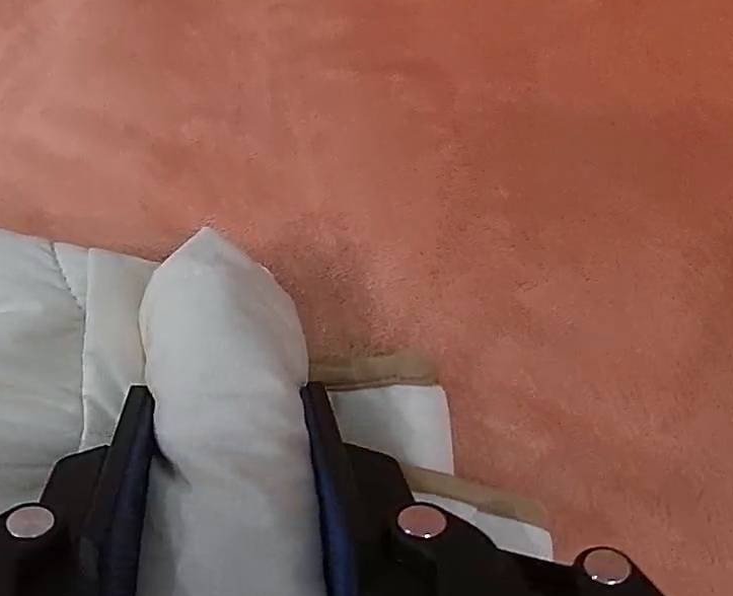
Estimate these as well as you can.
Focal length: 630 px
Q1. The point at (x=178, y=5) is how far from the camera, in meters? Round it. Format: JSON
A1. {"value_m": 0.19}

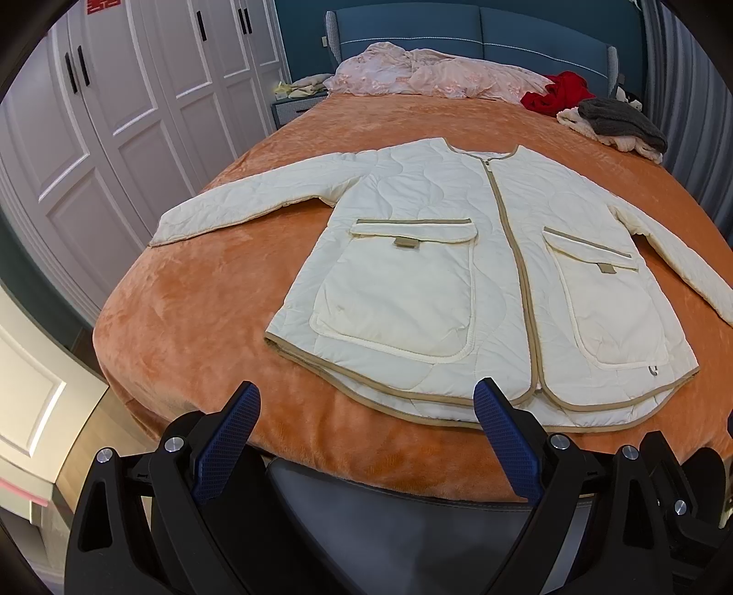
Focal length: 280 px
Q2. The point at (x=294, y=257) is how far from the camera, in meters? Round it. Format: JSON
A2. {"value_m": 0.37}

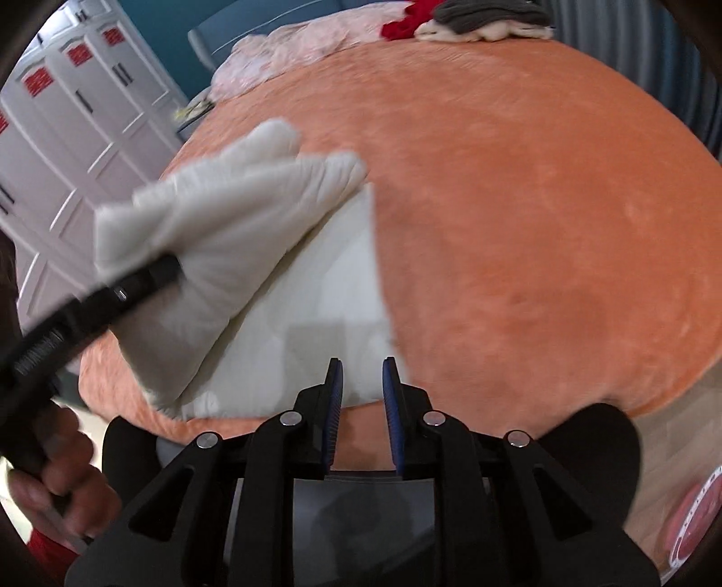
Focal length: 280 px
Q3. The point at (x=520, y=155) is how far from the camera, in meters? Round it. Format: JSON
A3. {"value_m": 0.28}

